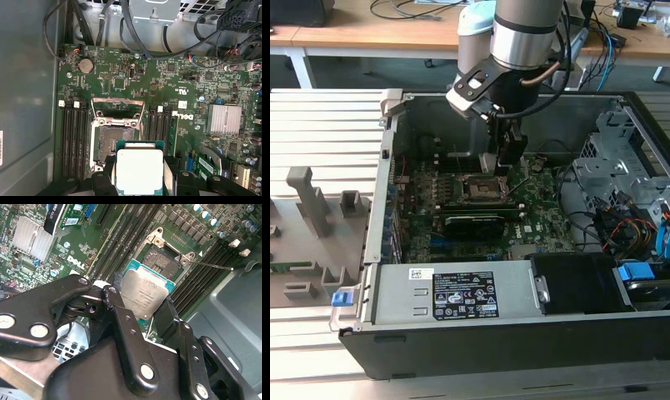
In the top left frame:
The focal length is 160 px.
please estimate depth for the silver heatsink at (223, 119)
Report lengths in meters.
approx. 0.239 meters
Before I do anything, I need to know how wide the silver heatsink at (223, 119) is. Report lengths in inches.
approx. 1.8 inches
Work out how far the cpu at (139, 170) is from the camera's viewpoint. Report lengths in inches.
approx. 5.7 inches
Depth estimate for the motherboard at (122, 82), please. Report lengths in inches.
approx. 9.4 inches
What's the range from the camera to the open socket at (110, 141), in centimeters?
approx. 24.1 centimeters
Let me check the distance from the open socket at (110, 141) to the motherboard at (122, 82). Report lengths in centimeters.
approx. 9.0 centimeters
